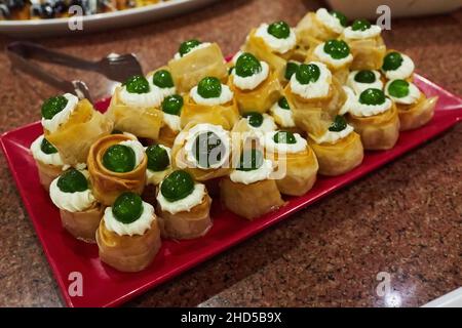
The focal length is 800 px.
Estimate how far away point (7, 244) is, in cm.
69.7
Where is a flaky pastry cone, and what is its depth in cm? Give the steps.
Pixel: (110, 178)
Opposite edges: (98, 140), (122, 192)
Span in pixels = √((122 − 98)² + (192 − 140)²) = 57 px
Real span ≈ 4.5 cm
Depth = focal length × real span ÷ span in pixels = 800 × 4.5 ÷ 57 = 63.2 cm
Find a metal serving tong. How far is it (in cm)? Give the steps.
Pixel: (75, 86)
Opposite edges: (9, 58), (142, 74)
Span in pixels = √((142 − 9)² + (74 − 58)²) = 134 px
Real span ≈ 14.3 cm
Depth = focal length × real span ÷ span in pixels = 800 × 14.3 ÷ 134 = 85.4 cm
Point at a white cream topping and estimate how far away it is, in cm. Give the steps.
Pixel: (131, 227)
Opposite edges: (105, 226), (154, 218)
Span in pixels = √((154 − 105)² + (226 − 218)²) = 50 px
Real span ≈ 3.9 cm
Depth = focal length × real span ÷ span in pixels = 800 × 3.9 ÷ 50 = 62.4 cm
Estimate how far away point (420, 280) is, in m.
0.664
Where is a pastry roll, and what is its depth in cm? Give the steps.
Pixel: (128, 234)
Opposite edges: (125, 271), (132, 193)
Span in pixels = √((132 − 125)² + (271 − 193)²) = 78 px
Real span ≈ 6.2 cm
Depth = focal length × real span ÷ span in pixels = 800 × 6.2 ÷ 78 = 63.6 cm
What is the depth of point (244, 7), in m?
1.026
